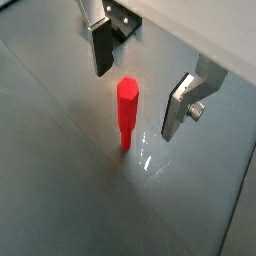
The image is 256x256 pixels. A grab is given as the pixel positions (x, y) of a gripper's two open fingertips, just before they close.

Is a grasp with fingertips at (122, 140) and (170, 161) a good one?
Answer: No

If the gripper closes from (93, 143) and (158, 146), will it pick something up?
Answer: No

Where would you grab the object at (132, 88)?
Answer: [[108, 110], [146, 113]]

